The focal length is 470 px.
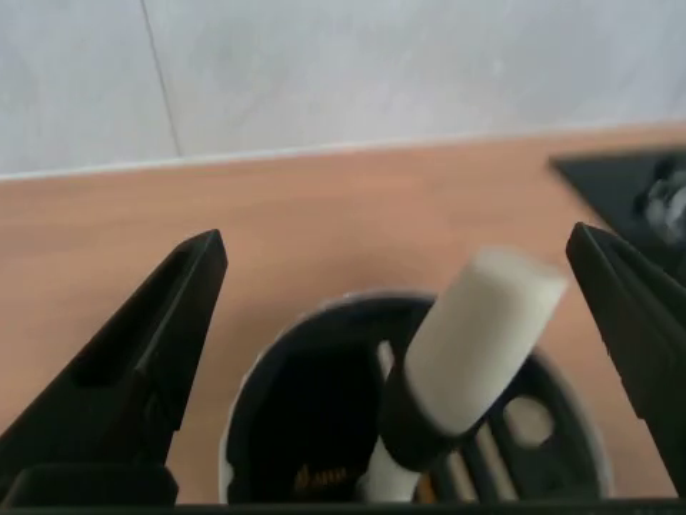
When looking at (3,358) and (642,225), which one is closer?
(3,358)

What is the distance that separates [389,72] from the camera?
62.1 cm

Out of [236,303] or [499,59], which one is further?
[499,59]

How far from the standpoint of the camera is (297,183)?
1.957 feet

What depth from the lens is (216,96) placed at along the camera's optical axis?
604mm

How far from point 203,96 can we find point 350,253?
284 mm

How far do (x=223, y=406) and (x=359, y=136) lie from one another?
43.9cm

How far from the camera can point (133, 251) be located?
491 millimetres

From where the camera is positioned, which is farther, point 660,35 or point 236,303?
point 660,35

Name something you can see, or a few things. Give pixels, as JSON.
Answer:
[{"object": "white-handled utensil", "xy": [480, 336]}]

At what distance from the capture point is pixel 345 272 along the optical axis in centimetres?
49.6

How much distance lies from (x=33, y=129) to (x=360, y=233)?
415 millimetres

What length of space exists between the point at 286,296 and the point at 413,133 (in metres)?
0.35

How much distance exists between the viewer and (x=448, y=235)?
558 millimetres

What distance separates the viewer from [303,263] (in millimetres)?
500

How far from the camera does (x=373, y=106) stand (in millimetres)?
658

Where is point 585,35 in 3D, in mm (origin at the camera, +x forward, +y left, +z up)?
(590, -314, 288)

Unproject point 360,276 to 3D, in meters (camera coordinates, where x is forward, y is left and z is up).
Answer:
(0.495, -0.019, -0.021)
